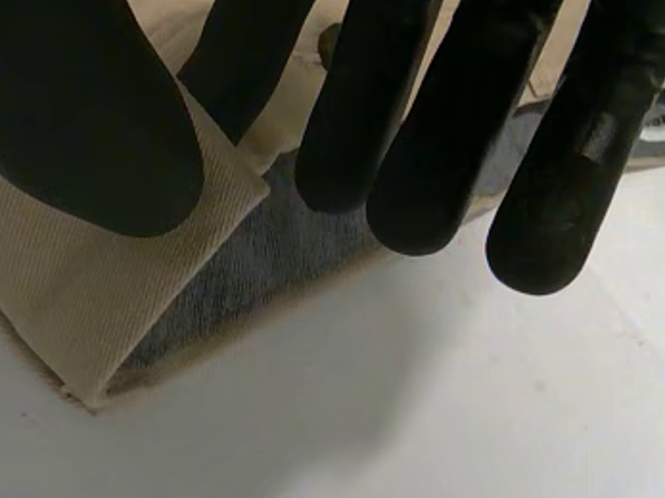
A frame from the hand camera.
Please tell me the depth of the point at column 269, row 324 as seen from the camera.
approximately 17 centimeters
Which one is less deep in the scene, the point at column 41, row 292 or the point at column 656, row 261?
the point at column 41, row 292
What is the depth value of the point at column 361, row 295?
approximately 18 centimeters
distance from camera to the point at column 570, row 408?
approximately 19 centimeters
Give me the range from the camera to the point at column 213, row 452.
approximately 15 centimeters
